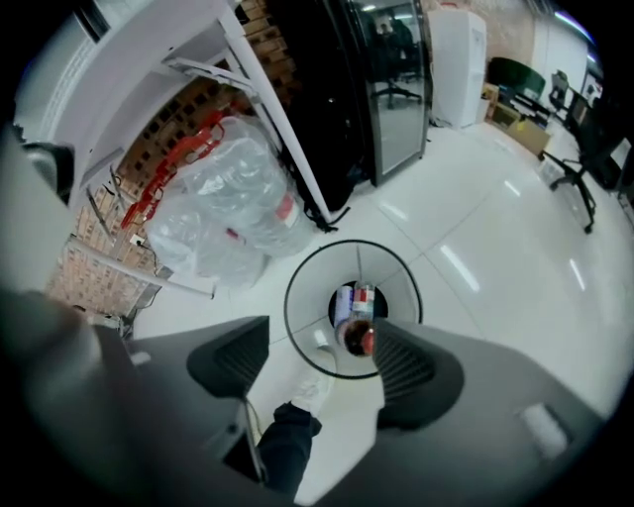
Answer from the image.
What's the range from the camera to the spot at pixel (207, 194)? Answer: About 292 mm.
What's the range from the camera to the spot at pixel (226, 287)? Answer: About 677 mm.
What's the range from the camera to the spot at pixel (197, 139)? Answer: About 246 mm.
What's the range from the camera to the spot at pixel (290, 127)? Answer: About 300 mm.
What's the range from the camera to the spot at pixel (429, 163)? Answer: About 606 mm.
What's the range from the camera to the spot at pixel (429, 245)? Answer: About 463 mm.
